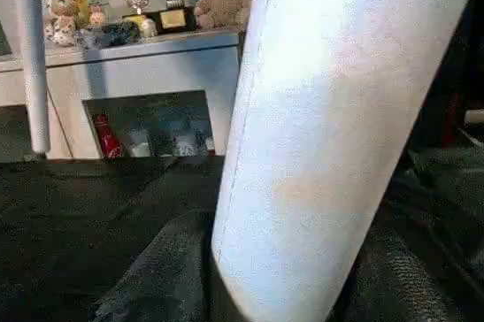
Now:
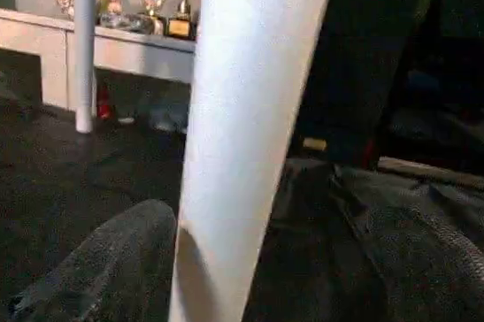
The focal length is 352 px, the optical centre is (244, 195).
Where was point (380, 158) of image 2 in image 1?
[468, 114]
